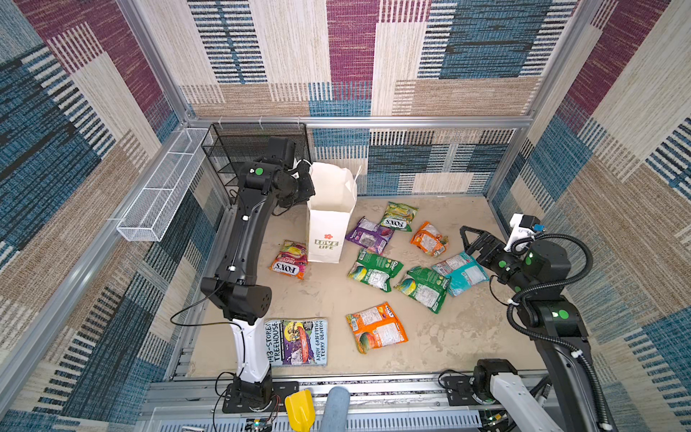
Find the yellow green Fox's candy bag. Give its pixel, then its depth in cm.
(397, 216), 112.7 cm
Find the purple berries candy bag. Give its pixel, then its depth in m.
(372, 235), 1.072 m
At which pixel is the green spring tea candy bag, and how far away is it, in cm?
(372, 269), 97.0 cm
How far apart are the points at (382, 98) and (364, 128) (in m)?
0.13
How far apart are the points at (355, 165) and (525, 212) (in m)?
0.69
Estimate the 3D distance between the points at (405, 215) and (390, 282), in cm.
31.0
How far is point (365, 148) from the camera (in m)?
1.09
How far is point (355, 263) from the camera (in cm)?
101.7
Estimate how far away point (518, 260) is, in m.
0.58
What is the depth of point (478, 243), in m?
0.60
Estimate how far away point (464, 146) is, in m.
1.10
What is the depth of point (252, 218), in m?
0.51
